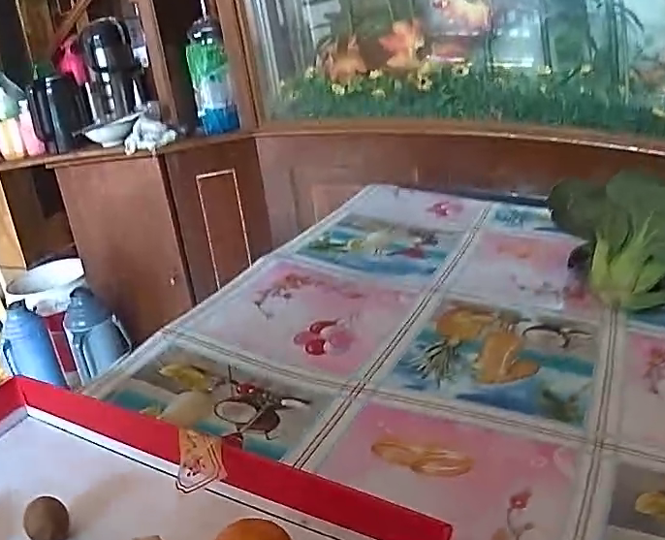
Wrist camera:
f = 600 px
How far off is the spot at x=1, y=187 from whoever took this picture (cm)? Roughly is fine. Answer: It's 181cm away.
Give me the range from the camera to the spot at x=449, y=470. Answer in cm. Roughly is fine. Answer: It's 28cm away.
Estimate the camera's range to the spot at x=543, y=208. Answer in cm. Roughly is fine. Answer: The camera is 62cm from the spot at x=543, y=208.
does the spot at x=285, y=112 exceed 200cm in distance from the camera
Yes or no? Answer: No.
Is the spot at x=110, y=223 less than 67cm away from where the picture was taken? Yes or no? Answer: No.
